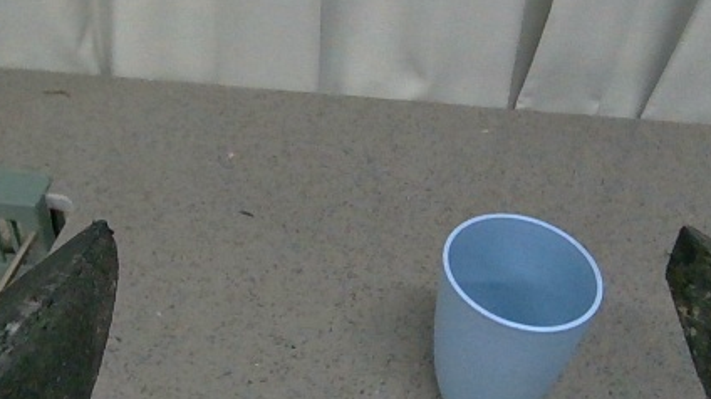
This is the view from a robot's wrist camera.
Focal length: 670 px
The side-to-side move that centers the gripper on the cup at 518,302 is 10.1cm right.
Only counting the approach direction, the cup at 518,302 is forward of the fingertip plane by 20.2cm.
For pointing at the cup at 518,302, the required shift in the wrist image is down.
